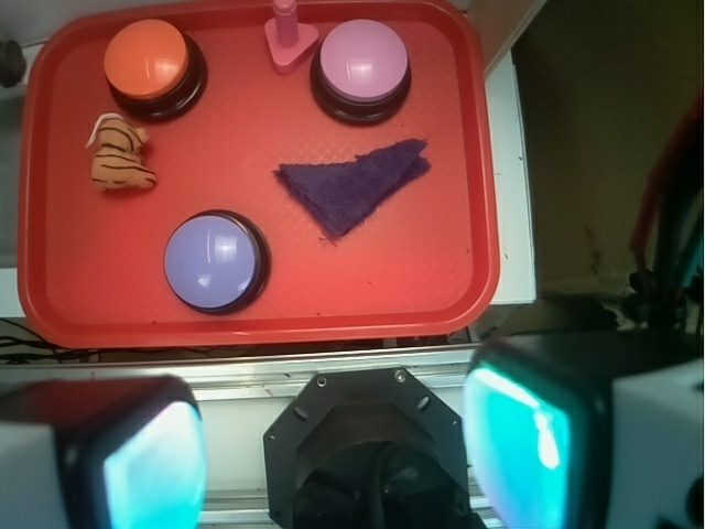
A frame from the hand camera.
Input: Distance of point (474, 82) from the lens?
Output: about 30.7 centimetres
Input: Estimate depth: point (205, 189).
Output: about 30.5 centimetres
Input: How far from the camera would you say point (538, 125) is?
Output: about 32.4 centimetres
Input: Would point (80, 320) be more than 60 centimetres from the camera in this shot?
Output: no
